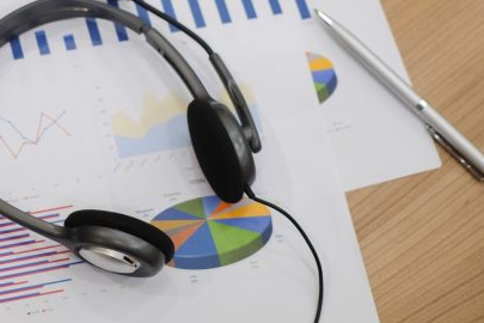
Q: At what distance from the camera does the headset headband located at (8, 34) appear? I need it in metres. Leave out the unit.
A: 0.767
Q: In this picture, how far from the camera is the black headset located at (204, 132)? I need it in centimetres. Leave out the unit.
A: 72.6
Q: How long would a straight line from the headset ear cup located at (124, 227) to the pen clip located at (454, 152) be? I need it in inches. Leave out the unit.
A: 7.7
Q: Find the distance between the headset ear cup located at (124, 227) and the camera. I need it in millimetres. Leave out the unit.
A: 695
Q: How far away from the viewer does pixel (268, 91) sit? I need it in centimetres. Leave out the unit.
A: 76.6
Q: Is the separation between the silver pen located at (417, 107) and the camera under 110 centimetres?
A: yes
